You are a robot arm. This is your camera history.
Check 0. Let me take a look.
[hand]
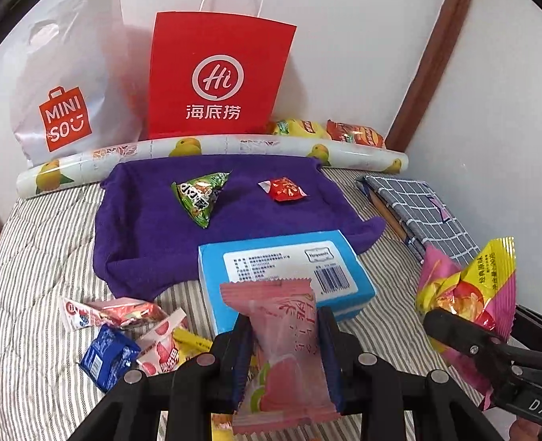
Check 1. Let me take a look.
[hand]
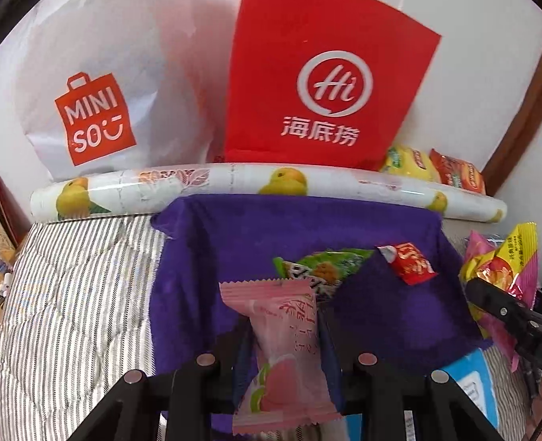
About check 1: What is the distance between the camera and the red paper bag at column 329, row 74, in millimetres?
That's 223 millimeters.
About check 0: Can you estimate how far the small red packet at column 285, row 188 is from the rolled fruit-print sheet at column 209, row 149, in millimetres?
Around 138 millimeters.
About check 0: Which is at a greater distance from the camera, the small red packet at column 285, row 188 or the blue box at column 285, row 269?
Looks like the small red packet.
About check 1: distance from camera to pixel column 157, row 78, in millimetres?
Close to 184 millimeters.
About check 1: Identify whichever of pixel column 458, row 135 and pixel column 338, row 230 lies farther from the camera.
That's pixel column 458, row 135.
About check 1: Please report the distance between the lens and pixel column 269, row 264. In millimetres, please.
Roughly 237 millimeters.
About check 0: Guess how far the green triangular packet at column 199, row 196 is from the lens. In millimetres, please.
I'd say 290 millimeters.
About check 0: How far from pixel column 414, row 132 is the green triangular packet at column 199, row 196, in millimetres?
It's about 697 millimeters.
